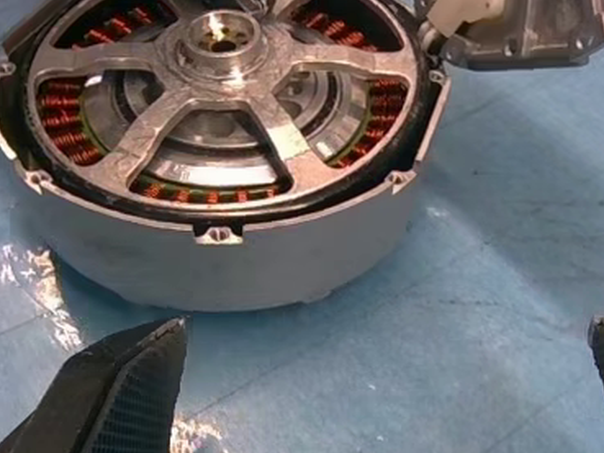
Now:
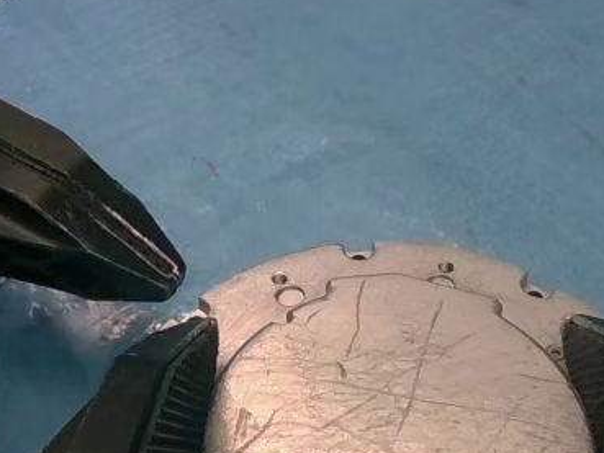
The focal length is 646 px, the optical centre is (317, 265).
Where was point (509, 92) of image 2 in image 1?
out of view
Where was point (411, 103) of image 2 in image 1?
out of view
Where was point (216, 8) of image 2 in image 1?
out of view
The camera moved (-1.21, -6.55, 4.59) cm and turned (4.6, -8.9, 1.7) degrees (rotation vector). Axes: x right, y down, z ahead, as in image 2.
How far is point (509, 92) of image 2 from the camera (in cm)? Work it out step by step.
In image 1: out of view, so can't triangulate
Estimated depth ~ 23.8 cm
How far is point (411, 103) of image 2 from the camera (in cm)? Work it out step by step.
In image 1: out of view, so can't triangulate
Estimated depth ~ 23.5 cm
